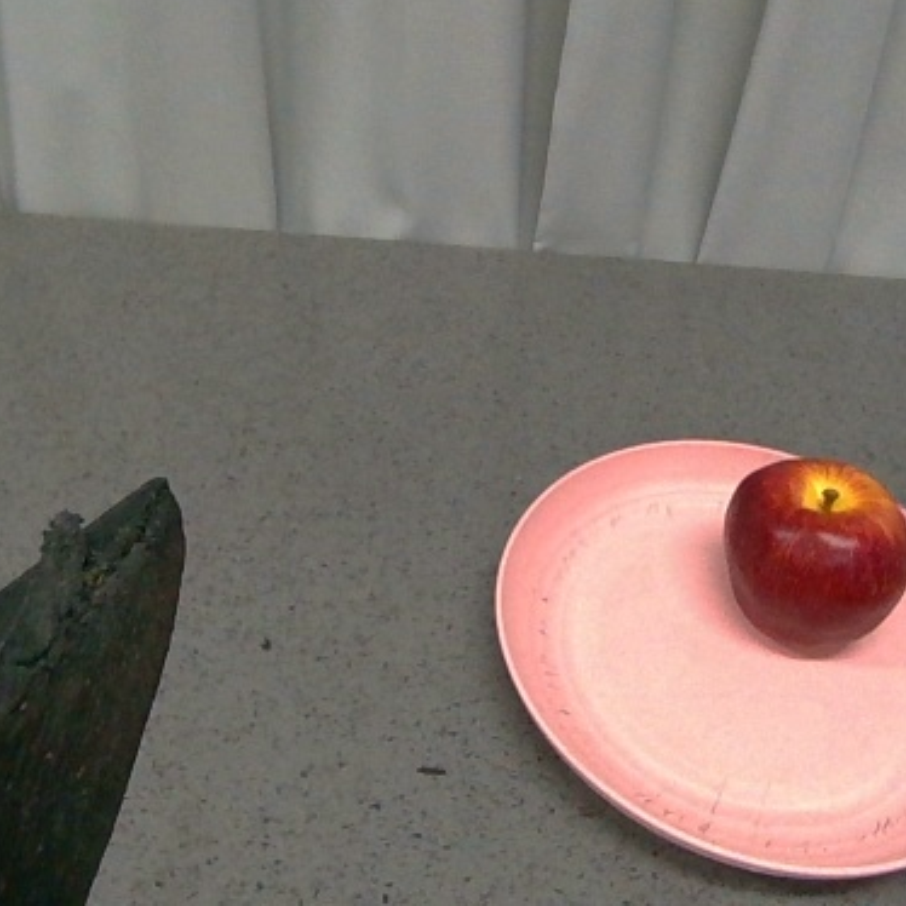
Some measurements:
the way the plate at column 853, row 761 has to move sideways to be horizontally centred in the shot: left.
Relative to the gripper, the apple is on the right.
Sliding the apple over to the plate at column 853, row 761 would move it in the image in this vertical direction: down.
